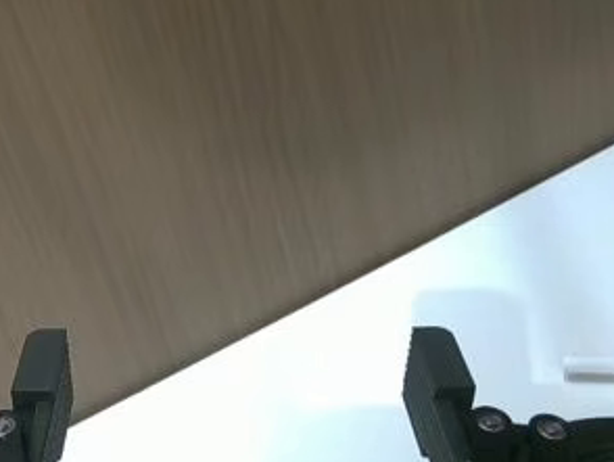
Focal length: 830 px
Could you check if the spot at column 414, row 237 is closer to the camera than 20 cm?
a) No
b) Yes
a) No

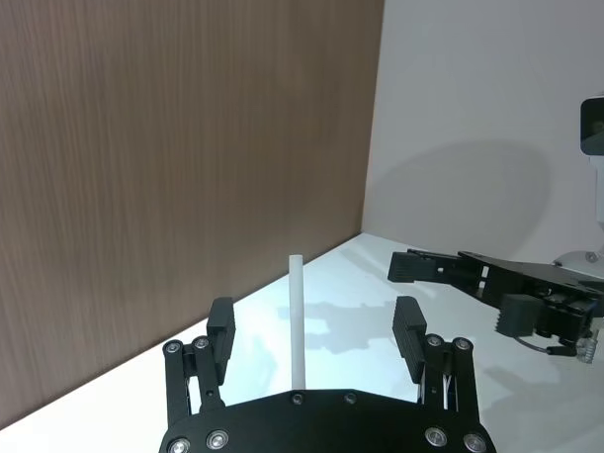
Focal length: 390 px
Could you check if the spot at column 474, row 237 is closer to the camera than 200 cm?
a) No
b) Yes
b) Yes

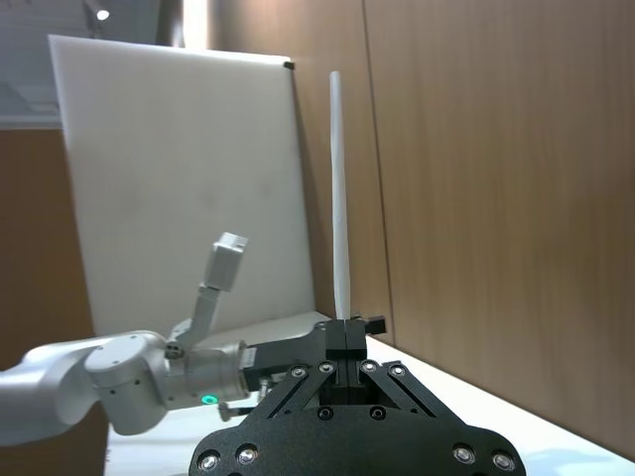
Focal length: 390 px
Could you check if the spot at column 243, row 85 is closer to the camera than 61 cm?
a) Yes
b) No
b) No

